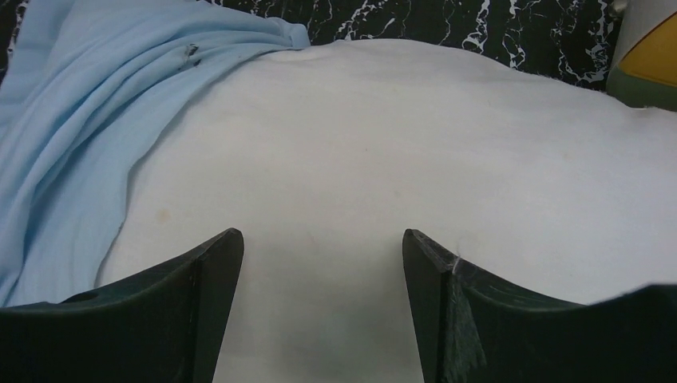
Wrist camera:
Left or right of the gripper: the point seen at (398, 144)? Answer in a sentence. To center on the point seen at (398, 144), the arm must translate right.
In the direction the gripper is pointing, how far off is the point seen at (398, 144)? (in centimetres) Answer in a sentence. Counting only the direction the gripper points, the point seen at (398, 144) is ahead of the jaw tips by 5.7 cm.
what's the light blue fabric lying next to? the light blue fabric is next to a big, soft-looking white thing.
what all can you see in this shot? there's a light blue cloth, a large soft white thing, a dark marbled surface, part of a white, yellow and green object, and the black gripper fingers.
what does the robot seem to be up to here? it looks like the open gripper is over some soft fabric items, maybe to pick up or arrange them, but the exact task isn't clear.
